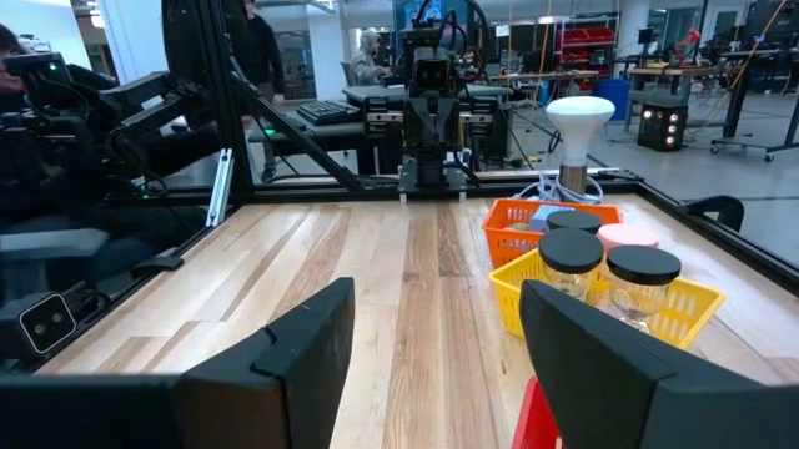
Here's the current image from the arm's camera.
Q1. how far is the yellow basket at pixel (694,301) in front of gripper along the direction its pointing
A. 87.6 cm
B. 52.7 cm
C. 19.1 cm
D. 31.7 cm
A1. C. 19.1 cm

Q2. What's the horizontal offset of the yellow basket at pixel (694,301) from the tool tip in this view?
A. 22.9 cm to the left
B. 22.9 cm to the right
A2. B. 22.9 cm to the right

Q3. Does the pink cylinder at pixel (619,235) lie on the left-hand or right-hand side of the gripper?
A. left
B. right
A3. B. right

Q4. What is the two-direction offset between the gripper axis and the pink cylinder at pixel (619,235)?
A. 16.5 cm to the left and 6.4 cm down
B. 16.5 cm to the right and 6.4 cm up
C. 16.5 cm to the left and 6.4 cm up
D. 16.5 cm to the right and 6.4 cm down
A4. D. 16.5 cm to the right and 6.4 cm down

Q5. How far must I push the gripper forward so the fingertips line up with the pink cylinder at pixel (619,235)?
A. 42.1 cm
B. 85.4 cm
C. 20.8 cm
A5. C. 20.8 cm

